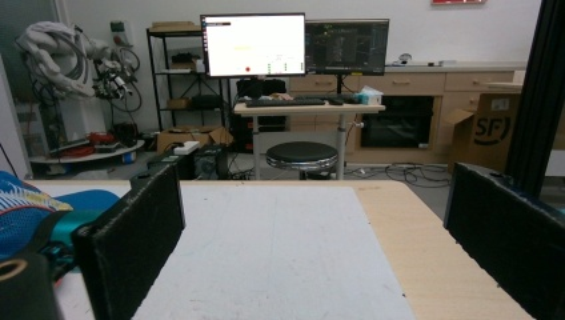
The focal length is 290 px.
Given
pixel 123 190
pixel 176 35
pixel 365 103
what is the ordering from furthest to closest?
1. pixel 176 35
2. pixel 365 103
3. pixel 123 190

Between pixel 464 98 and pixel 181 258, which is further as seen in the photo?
pixel 464 98

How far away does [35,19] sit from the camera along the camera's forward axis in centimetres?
293.8

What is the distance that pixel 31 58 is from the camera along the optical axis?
229.5 centimetres

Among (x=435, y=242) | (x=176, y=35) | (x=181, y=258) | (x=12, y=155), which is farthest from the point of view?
(x=176, y=35)

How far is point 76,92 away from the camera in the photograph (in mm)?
2523

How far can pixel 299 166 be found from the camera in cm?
119.4

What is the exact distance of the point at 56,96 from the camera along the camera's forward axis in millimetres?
2629

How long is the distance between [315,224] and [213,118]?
3207 mm

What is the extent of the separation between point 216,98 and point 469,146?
2.493 m

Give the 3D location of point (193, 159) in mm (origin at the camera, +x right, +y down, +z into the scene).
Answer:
(-559, -2, 1826)

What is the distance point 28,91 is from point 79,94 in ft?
1.955

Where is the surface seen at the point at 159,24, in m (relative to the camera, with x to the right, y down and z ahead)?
(-1.271, -1.389, 2.964)

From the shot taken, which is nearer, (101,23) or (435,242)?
(435,242)

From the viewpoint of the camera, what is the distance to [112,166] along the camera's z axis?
273.1 cm

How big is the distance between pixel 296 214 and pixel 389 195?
7.50 inches

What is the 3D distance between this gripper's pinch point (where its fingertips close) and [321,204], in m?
0.321

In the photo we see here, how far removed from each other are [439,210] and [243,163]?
170.4 centimetres

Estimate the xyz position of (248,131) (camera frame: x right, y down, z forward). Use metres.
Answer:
(-0.360, -0.298, 3.065)

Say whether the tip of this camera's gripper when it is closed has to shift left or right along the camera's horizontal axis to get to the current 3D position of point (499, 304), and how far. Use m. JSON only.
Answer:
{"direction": "right", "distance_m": 0.184}

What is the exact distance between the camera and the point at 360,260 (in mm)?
297

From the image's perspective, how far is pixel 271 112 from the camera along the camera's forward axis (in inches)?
59.19

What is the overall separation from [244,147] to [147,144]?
1.124 m

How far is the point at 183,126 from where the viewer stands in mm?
3471

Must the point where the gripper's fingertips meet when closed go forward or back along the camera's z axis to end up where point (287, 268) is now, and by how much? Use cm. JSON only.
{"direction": "forward", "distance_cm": 17.4}

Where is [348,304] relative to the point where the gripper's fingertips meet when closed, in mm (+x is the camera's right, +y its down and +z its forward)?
(46, 114, 128)
